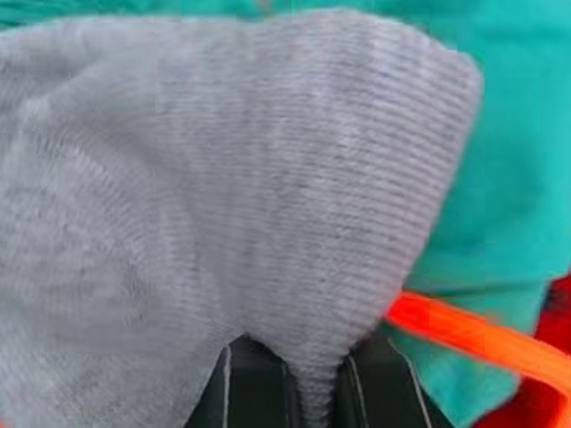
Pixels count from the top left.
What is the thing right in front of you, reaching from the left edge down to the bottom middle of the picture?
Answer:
A grey ribbed piece of fabric
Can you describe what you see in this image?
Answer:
A blurry close-up shows grey ribbed fabric held between two dark gripper tips, with teal material behind it and an orange strip and something red at the lower right.
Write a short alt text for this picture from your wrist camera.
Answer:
Close-up of a dark gripper pinching grey ribbed cloth above teal and red items.
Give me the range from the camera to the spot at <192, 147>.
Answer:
9.0 centimeters.
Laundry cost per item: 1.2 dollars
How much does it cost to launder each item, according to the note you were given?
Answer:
It costs 1.2 dollars per item.
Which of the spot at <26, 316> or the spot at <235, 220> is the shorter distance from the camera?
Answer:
The spot at <235, 220>.
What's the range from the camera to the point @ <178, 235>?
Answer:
9.4 centimeters.
